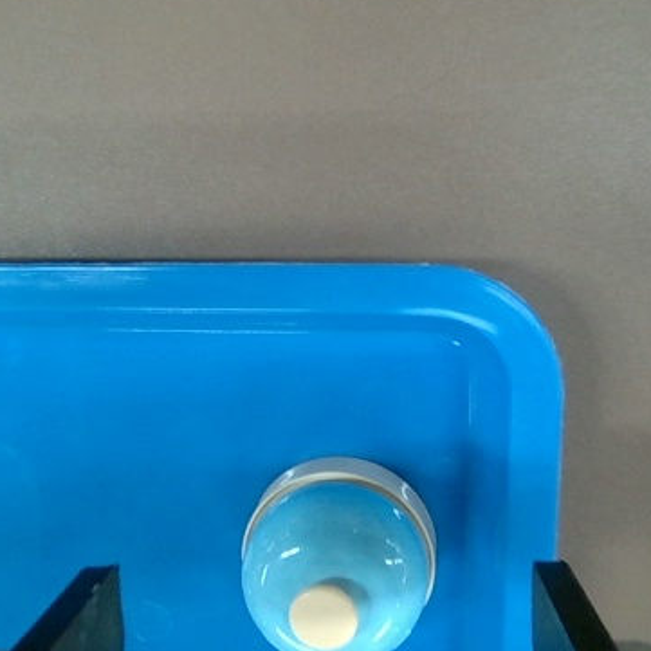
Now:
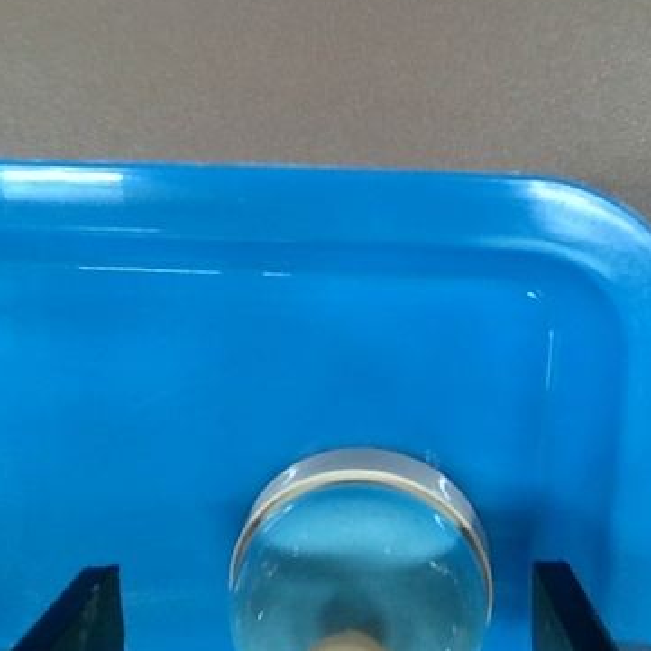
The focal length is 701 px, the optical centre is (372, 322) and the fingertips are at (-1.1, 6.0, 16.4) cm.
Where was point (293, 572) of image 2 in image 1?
[284, 547]
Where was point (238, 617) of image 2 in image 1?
[247, 580]
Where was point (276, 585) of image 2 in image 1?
[273, 557]
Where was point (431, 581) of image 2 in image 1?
[385, 550]
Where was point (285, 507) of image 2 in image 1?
[282, 500]
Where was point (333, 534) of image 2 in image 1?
[313, 518]
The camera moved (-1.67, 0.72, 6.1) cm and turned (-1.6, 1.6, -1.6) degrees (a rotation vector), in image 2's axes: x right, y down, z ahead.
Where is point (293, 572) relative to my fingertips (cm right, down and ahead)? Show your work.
In image 1: (284, 547)
Lens distortion: small
Without the rotation = (284, 547) rotated by (1.6, -1.6, 1.6) degrees = (259, 524)
Parallax in y = 524 - 572 = -48 px
Pixels from centre = 524 - 322 = 202 px
Depth = (focal length * move down - pixels from centre * move ahead) / parallax = (701 * 0.72 - 202 * 6.1) / (-48) = (504.72 - 1232.2) / (-48) = -727.48 / (-48) = 15.2 cm
Right of the camera = (x - centre x) * depth / focal length = (293 - 372) * 15.2 / 701 = -1.7 cm
Down from the camera = (y - centre y) * depth / focal length = (572 - 322) * 15.2 / 701 = 5.4 cm
Offset = (right, down, depth) - fingertips = (-1.7, 5.4, 15.2) - (-1.1, 6.0, 16.4) = (-0.6, -0.6, -1.2) cm
Would closing now pinch that exact spot? yes
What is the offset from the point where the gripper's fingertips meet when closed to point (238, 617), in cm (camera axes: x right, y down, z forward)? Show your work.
In image 1: (247, 580)
Lens distortion: small
Without the rotation = (247, 580) rotated by (1.6, -1.6, 1.6) degrees = (221, 556)
Parallax in y = 556 - 617 = -61 px
Pixels from centre = 556 - 322 = 234 px
Depth = (focal length * move down - pixels from centre * move ahead) / parallax = (701 * 0.72 - 234 * 6.1) / (-61) = (504.72 - 1427.4) / (-61) = -922.68 / (-61) = 15.1 cm
Right of the camera = (x - centre x) * depth / focal length = (238 - 372) * 15.1 / 701 = -2.9 cm
Down from the camera = (y - centre y) * depth / focal length = (617 - 322) * 15.1 / 701 = 6.4 cm
Offset = (right, down, depth) - fingertips = (-2.9, 6.4, 15.1) - (-1.1, 6.0, 16.4) = (-1.8, 0.4, -1.3) cm
Would closing now pinch that exact spot? yes
